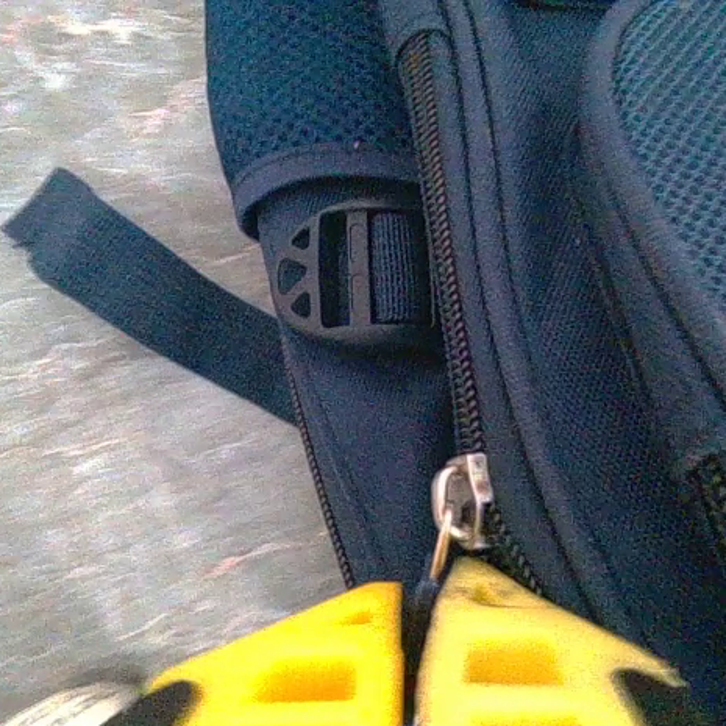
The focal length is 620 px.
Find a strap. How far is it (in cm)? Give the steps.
Position in the image: (155, 297)
Edges: (137, 340), (190, 267)
Apparent span = sqrt((190 - 137)^2 + (340 - 267)^2) = 90 px
Actual span ≈ 2.5 cm
Distance = focal length * actual span / apparent span = 620 * 2.5 / 90 = 17.2 cm
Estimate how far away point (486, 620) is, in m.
0.07
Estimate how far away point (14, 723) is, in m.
0.14
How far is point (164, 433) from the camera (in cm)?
16.8
